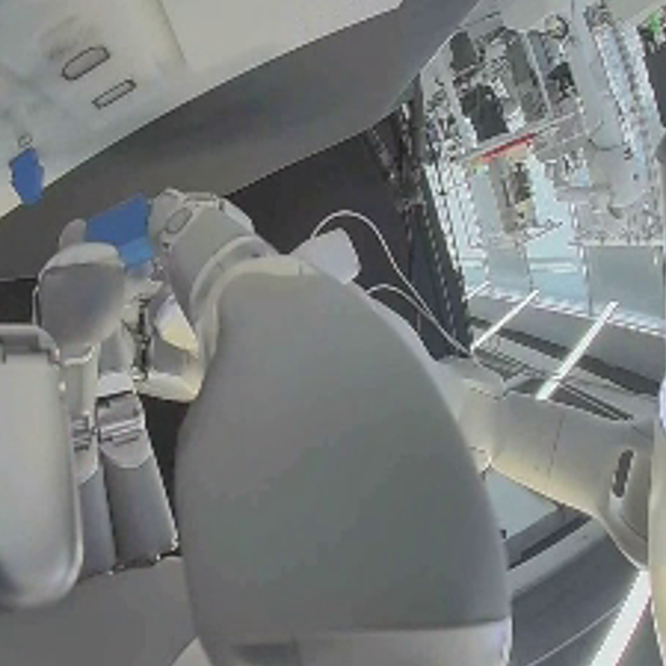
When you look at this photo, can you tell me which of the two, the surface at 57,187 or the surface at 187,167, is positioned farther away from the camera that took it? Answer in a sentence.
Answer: The surface at 187,167 is more distant.
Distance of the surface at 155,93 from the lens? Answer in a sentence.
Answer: It's about 20.7 cm away.
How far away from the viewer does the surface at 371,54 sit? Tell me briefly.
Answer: About 33.5 cm from the camera.
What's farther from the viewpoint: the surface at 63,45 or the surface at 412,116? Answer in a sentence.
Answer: I think the surface at 412,116.
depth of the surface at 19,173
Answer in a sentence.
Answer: It's 18.0 cm away.
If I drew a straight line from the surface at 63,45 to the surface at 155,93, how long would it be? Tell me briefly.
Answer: 9.1 cm or so.
